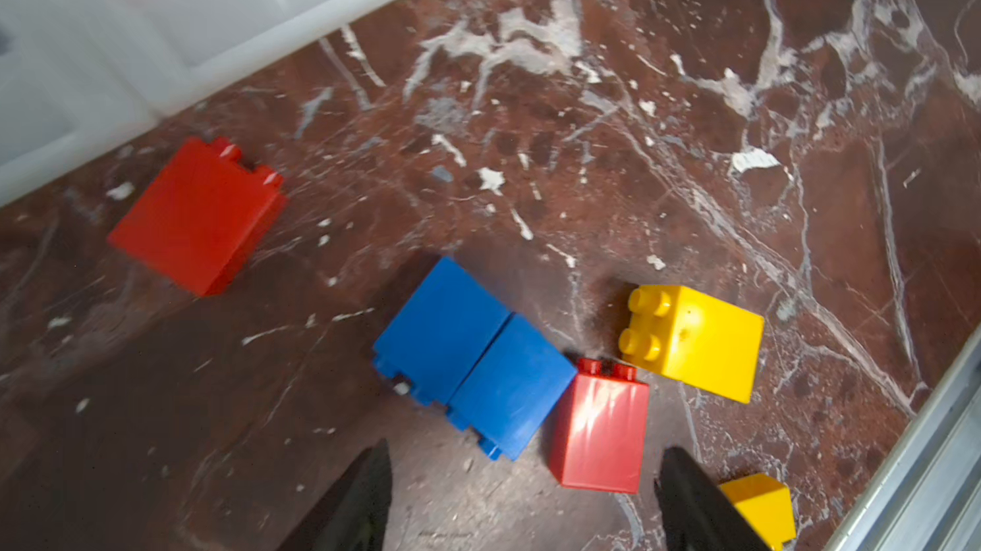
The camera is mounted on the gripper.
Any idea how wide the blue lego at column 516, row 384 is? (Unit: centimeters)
3.2
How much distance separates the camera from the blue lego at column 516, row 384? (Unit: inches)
6.4
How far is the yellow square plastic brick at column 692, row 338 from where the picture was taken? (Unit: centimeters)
16.5
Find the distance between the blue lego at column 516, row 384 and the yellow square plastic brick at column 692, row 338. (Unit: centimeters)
6.7
